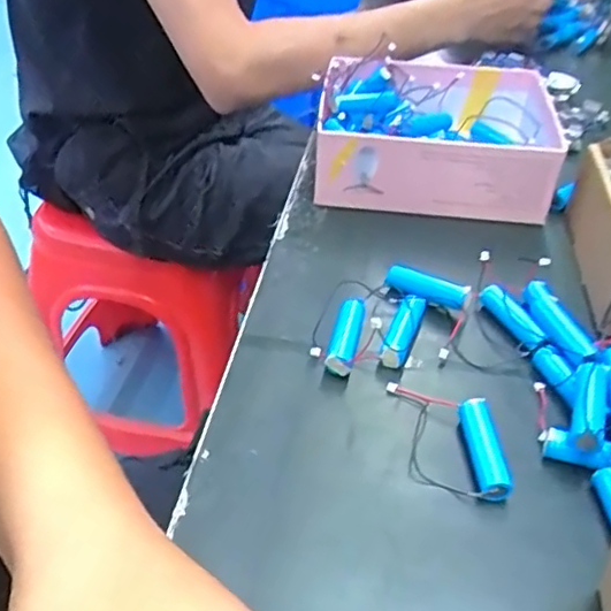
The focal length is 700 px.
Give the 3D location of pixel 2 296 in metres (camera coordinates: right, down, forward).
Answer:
(-0.134, -0.004, 0.305)

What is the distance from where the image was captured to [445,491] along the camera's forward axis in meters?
0.319

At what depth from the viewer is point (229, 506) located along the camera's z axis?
30.9 centimetres

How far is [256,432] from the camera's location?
342mm

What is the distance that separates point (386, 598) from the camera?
277 mm

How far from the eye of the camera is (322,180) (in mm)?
494

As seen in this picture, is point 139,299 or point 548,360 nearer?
point 548,360

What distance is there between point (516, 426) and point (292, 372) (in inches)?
4.64

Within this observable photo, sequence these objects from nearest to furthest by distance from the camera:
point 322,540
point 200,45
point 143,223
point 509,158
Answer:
point 322,540 < point 509,158 < point 200,45 < point 143,223

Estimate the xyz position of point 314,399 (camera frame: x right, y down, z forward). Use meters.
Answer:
(0.005, 0.050, 0.366)

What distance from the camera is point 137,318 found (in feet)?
3.469

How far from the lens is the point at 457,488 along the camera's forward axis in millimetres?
320

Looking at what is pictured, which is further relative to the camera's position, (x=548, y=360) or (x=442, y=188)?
(x=442, y=188)

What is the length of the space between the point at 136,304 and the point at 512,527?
0.814m

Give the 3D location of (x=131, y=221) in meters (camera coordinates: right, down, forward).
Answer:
(-0.227, -0.110, 0.904)

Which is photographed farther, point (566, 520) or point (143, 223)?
point (143, 223)

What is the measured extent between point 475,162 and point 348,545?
0.277 meters

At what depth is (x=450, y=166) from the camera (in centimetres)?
46.9

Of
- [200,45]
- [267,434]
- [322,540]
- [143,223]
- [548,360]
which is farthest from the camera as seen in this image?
[143,223]

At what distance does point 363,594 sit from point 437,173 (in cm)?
29.1

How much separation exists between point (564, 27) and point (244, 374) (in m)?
0.629

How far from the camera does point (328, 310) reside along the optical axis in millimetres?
398

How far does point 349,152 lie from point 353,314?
0.131 m
